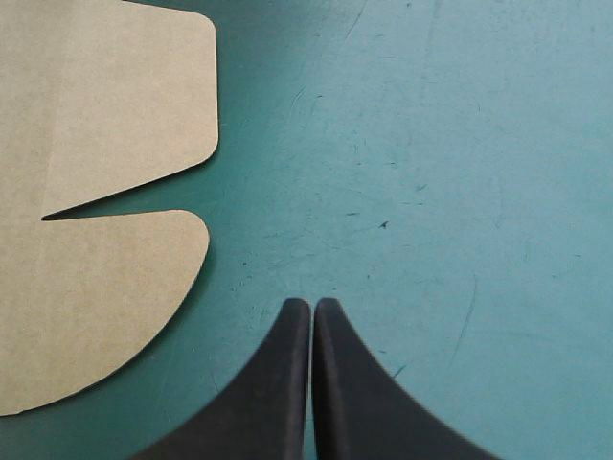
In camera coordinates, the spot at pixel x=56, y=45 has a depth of 0.33 meters.
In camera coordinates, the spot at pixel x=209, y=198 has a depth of 0.28 meters.
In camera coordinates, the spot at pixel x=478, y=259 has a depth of 0.25 meters.
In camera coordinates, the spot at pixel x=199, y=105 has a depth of 0.30 meters.
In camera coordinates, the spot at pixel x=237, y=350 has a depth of 0.23 meters.
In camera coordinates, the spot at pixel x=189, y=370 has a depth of 0.23 meters.
